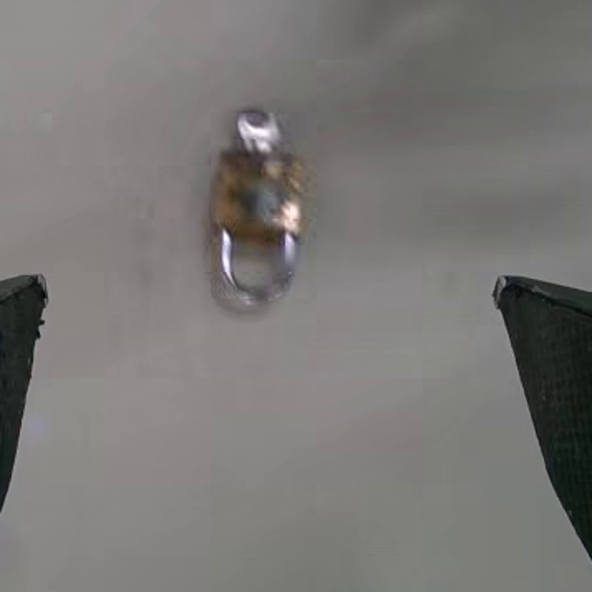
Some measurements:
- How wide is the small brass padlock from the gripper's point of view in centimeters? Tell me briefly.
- The physical width of the small brass padlock comes out to 2 centimeters.
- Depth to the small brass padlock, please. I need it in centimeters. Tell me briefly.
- The small brass padlock is at a depth of 17 centimeters.
